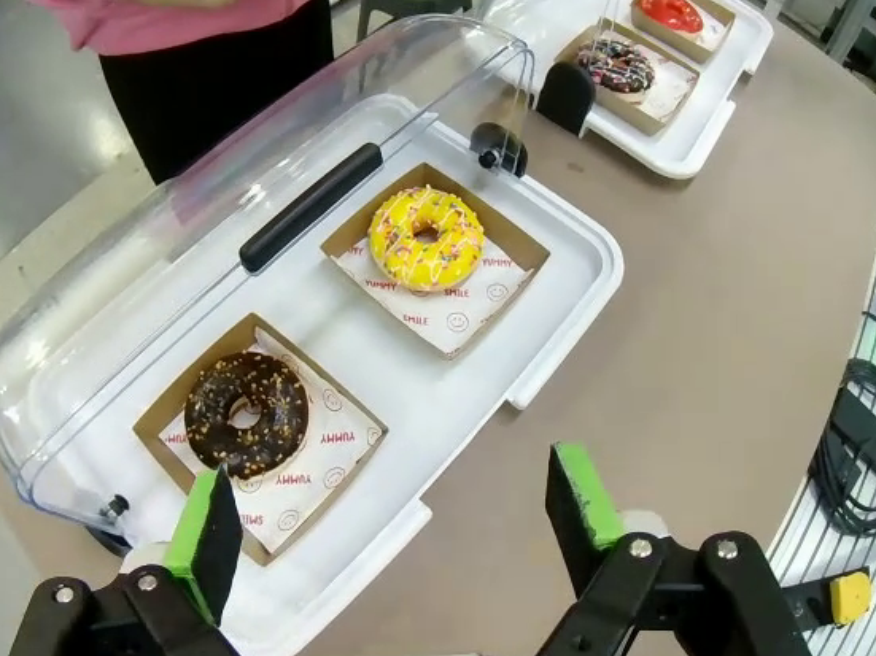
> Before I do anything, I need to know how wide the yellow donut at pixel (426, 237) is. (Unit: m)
approximately 0.092 m
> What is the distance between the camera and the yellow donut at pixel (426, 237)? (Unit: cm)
approximately 48.3 cm
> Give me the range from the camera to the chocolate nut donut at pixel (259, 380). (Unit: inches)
approximately 15.9 in
